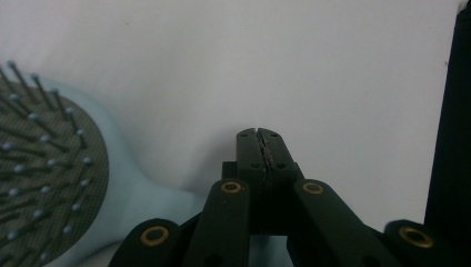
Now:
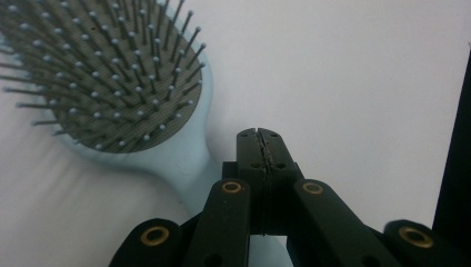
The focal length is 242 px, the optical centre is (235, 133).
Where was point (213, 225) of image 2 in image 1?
on the gripper
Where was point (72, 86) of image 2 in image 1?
out of view
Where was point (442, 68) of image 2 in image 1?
[413, 99]
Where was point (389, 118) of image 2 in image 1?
[350, 178]
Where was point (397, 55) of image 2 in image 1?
[356, 93]
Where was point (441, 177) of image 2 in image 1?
hidden
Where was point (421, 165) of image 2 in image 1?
hidden
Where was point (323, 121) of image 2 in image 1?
hidden
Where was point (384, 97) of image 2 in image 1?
[343, 152]
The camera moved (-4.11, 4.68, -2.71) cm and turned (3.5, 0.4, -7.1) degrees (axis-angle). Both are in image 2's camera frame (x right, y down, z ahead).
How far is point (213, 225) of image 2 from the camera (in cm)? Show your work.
In image 1: it moves with the camera, so can't triangulate
Estimated depth ~ 5.6 cm
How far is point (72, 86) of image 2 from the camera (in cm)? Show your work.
In image 1: out of view, so can't triangulate
Estimated depth ~ 7.9 cm
